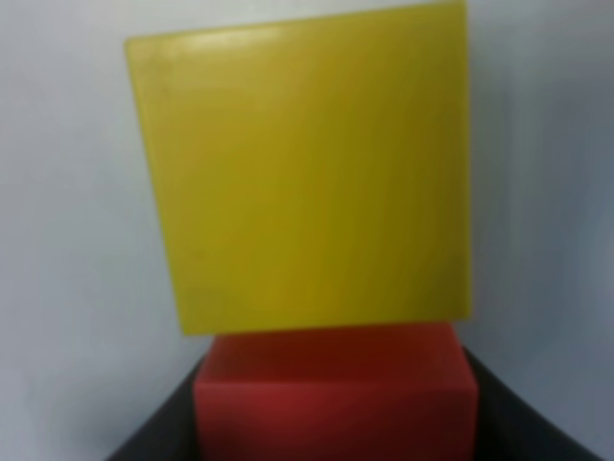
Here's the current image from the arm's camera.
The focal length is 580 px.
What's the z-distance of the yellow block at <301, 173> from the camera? about 8 centimeters
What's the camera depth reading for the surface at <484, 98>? about 11 centimeters
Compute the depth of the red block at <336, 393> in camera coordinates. about 9 centimeters
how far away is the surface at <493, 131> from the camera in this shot about 11 centimeters
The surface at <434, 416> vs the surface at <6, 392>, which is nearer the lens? the surface at <434, 416>
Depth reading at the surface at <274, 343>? about 10 centimeters
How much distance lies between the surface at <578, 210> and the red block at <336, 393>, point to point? about 6 centimeters
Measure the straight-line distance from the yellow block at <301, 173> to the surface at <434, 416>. about 5 centimeters
